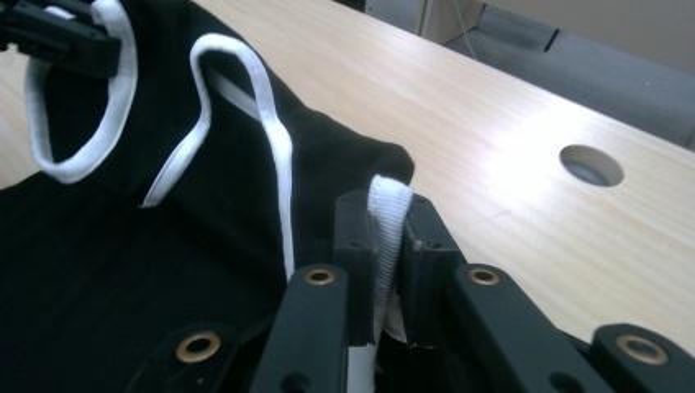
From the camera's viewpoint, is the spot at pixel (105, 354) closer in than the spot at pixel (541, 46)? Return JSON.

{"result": true}

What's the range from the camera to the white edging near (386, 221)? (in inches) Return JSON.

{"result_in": 3.8}

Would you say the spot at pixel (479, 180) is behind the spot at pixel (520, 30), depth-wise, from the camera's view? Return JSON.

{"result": false}

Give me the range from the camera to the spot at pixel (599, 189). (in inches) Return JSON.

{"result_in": 10.9}

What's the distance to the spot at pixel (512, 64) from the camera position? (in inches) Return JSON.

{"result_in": 74.9}

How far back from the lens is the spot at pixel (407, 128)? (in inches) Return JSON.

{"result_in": 12.2}

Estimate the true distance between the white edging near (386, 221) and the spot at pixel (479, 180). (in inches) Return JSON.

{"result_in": 7.9}

